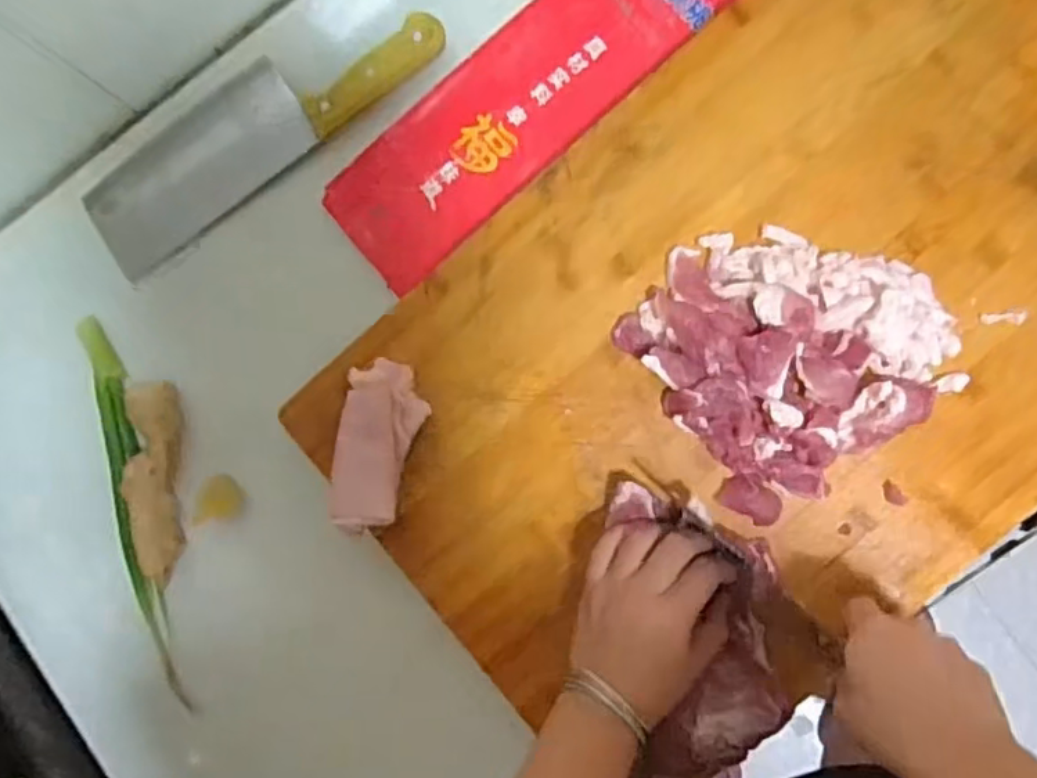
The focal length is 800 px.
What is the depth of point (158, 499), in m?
0.55
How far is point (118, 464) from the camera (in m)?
0.55
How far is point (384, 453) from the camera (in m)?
0.51
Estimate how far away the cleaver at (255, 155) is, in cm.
57.2
